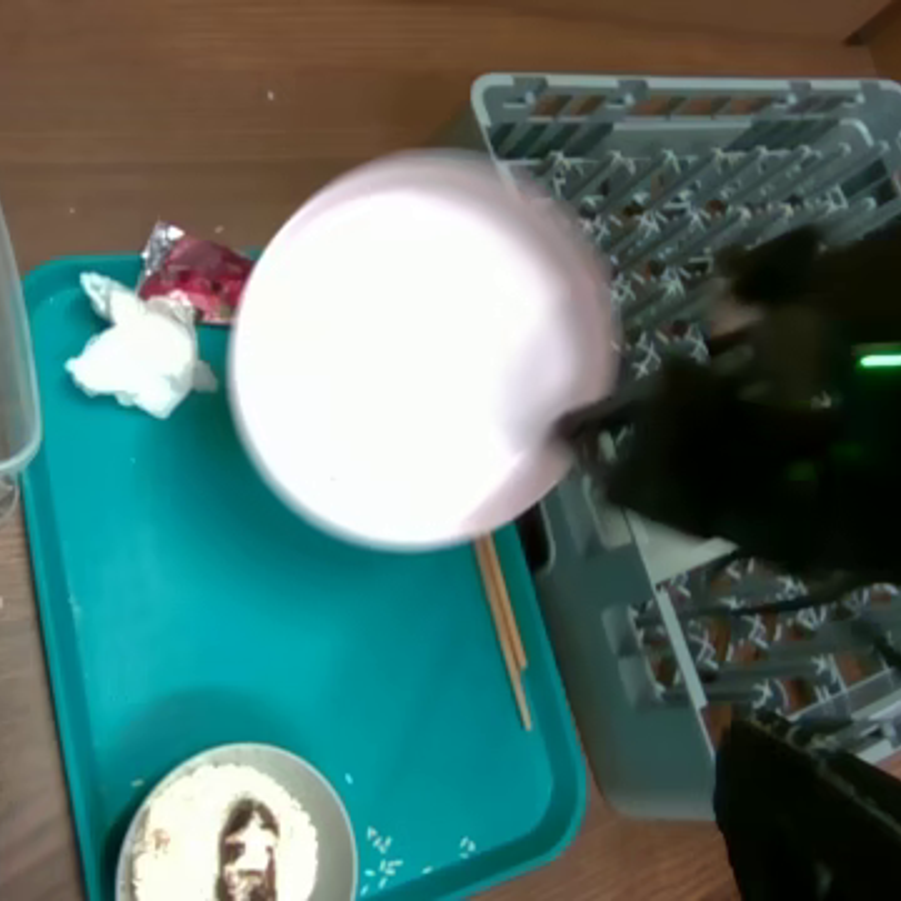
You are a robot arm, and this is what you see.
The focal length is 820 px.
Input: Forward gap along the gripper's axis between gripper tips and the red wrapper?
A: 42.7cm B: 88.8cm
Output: A
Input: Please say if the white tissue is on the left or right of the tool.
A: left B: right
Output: A
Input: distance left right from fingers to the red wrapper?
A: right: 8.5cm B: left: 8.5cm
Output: B
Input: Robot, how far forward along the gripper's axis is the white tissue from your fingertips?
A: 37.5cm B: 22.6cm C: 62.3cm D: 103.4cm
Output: A
